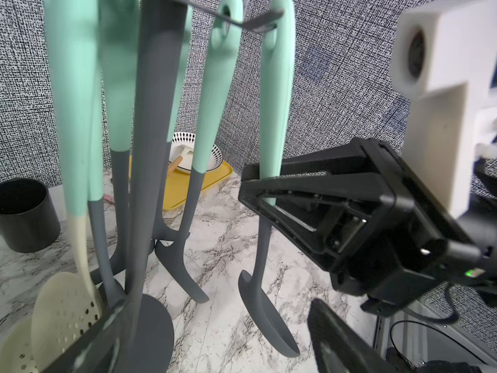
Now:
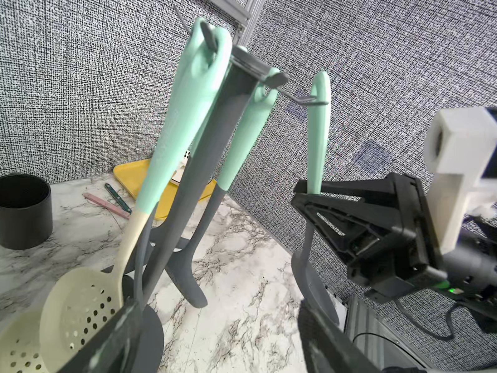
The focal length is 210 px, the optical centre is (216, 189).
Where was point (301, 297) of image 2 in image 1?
[326, 282]
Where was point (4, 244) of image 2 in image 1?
[15, 249]
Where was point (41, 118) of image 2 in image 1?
[36, 119]
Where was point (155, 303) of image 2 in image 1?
[165, 298]
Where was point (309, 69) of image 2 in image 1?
[323, 18]
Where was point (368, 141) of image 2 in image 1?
[402, 95]
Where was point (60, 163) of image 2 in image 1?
hidden
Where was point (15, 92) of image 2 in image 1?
[3, 95]
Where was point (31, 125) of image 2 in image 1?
[27, 127]
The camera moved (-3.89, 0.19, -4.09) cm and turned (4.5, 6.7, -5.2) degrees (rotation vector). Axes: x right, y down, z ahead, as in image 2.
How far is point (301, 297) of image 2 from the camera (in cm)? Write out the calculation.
In image 1: (326, 282)
Lens distortion: small, but non-square pixels can throw off triangulation
Depth by eye ≈ 54.8 cm
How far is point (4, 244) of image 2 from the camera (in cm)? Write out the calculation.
In image 1: (15, 249)
Lens distortion: small
With the camera's turn undone = (15, 249) rotated by (-4.5, -6.7, 5.2) degrees = (-51, 254)
Shift in x = -51 - 4 = -55 px
Pixels from centre = -51 - 216 = -267 px
Depth = (focal length * move right - pixels from centre * move ahead) / shift = (210 * (-3.89) - (-267) * (-4.09)) / (-55) = (-816.9 - 1092.03) / (-55) = -1908.93 / (-55) = 34.7 cm
